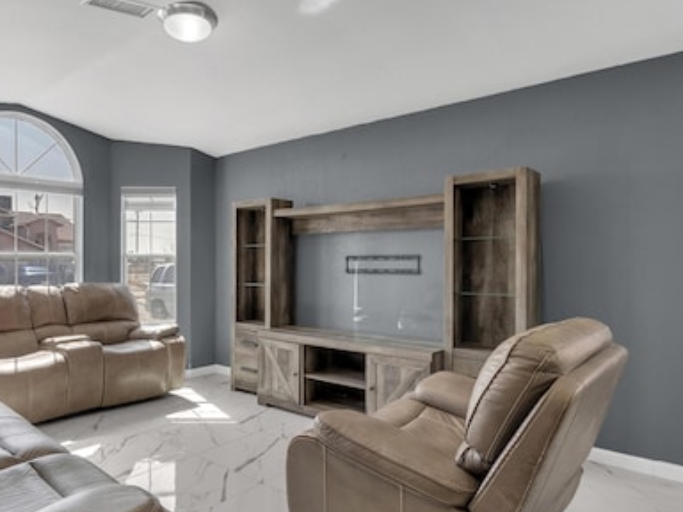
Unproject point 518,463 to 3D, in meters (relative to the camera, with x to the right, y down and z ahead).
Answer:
(0.52, 0.63, 1.59)

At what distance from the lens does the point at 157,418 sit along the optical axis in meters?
3.79

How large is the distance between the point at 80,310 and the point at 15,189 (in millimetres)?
1399

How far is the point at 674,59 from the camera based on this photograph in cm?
322

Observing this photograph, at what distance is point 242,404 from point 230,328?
118 centimetres

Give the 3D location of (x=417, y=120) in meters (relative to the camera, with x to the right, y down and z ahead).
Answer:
(0.58, -1.10, 4.16)

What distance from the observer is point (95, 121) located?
15.3 feet

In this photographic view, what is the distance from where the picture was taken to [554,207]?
140 inches

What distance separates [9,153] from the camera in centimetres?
448

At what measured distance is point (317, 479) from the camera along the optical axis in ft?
6.37

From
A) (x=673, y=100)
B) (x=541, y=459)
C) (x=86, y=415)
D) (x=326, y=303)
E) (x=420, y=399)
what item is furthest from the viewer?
(x=326, y=303)

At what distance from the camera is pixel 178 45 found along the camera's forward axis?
123 inches

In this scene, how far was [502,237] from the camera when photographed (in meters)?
3.68

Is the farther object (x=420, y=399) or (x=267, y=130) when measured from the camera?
(x=267, y=130)

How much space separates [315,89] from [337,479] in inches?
110

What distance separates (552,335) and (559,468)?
0.46m

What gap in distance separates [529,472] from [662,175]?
2.40 metres

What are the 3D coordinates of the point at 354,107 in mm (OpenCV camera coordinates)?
(79, -1196, 4085)

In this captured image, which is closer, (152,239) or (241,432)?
(241,432)

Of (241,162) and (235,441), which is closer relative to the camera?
(235,441)

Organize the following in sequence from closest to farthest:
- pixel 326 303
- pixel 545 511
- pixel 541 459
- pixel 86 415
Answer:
1. pixel 541 459
2. pixel 545 511
3. pixel 86 415
4. pixel 326 303

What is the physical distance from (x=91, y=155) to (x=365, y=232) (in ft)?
9.92

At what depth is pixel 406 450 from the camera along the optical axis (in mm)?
1788
